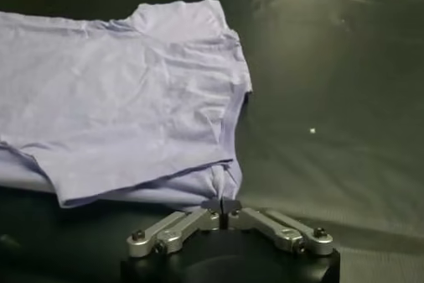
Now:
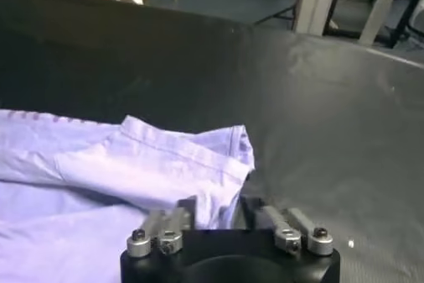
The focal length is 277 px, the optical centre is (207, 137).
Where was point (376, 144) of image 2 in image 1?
[331, 63]
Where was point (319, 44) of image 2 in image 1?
out of view
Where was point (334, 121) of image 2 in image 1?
[296, 50]
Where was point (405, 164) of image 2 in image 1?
[355, 74]
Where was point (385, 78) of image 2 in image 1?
[336, 13]
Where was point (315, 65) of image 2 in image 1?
[276, 9]
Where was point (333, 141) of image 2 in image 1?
[296, 64]
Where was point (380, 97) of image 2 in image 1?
[333, 28]
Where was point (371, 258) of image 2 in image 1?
[330, 139]
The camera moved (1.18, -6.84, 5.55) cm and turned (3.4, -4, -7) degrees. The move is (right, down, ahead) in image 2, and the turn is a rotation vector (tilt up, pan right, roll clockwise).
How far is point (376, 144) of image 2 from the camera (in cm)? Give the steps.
Match in image 1: (331, 63)
Lens distortion: small
Without the rotation = (331, 63) rotated by (-3.4, 4, 7) degrees = (361, 95)
Disparity in y = 95 - 144 = -49 px
Pixels from centre = 95 - 137 = -42 px
Depth = (focal length * move down - pixels from centre * move ahead) / disparity = (277 * (-6.84) - (-42) * 5.55) / (-49) = (-1894.68 - (-233.1)) / (-49) = -1661.58 / (-49) = 33.9 cm
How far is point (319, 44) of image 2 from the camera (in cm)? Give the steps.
Match in image 1: out of view, so can't triangulate
Depth ≈ 49.5 cm
